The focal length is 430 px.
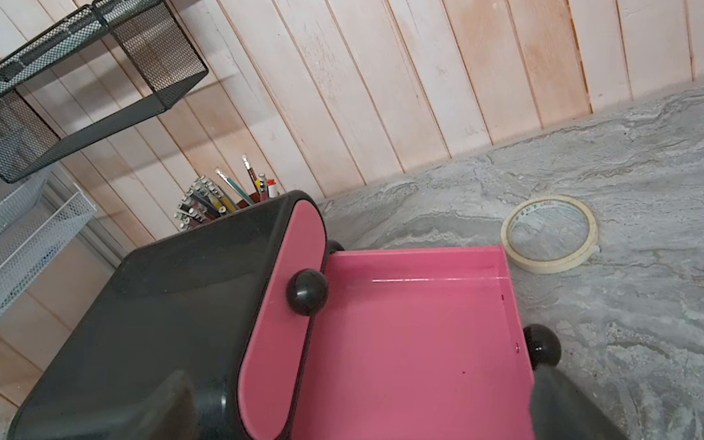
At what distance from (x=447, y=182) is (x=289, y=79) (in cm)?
27.6

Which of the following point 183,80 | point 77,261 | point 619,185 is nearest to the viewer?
point 619,185

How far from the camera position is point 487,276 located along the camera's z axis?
39.6 cm

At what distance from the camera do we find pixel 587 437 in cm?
7.6

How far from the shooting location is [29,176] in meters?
0.73

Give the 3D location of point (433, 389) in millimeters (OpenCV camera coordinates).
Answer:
(61, 113, 334)

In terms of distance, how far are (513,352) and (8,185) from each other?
30.48 inches

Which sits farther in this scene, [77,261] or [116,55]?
[77,261]

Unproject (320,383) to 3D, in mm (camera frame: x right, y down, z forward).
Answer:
(-23, 113, 351)

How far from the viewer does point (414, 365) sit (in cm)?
35.1

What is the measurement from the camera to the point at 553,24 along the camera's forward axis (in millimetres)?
499

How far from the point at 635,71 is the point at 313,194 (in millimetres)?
512

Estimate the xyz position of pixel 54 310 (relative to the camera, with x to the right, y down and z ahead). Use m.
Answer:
(-0.543, 0.146, 0.837)

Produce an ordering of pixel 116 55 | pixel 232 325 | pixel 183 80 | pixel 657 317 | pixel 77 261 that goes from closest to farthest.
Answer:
1. pixel 232 325
2. pixel 657 317
3. pixel 183 80
4. pixel 116 55
5. pixel 77 261

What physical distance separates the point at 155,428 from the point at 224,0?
1.997 ft

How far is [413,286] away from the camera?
406 mm

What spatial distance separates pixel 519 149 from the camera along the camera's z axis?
0.56 metres

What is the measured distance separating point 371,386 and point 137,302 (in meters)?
0.20

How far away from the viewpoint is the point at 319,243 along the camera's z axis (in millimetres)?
387

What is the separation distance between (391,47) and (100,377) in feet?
1.53

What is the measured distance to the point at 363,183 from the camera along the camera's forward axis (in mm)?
724

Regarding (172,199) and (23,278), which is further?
(172,199)

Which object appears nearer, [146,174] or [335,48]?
[335,48]
